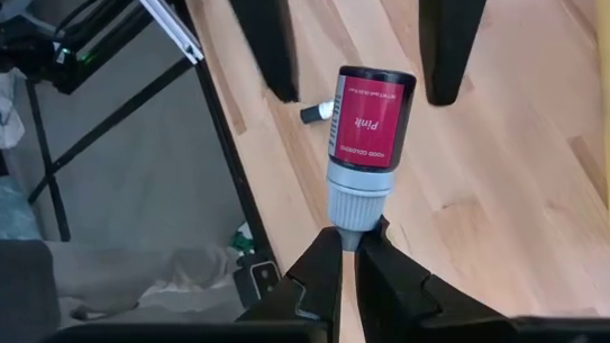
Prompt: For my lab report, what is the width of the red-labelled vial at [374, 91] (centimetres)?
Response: 1.6cm.

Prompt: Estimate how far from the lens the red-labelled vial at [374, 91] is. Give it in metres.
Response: 0.080m.

